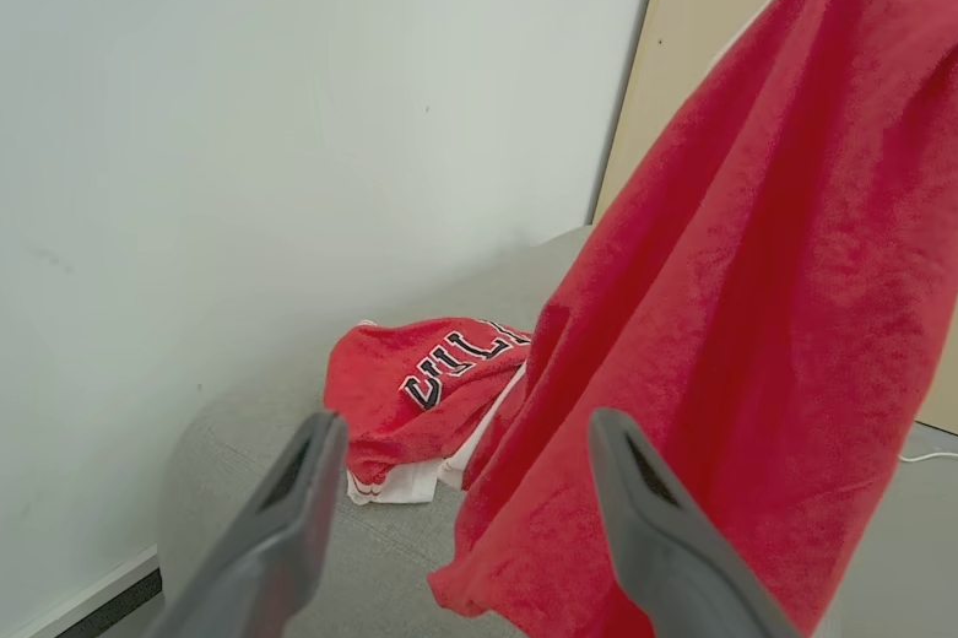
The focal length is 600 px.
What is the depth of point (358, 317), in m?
0.920
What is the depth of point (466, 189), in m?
1.074
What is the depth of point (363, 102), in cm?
75.5
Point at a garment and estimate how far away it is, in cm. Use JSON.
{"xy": [421, 377], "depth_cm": 46.9}
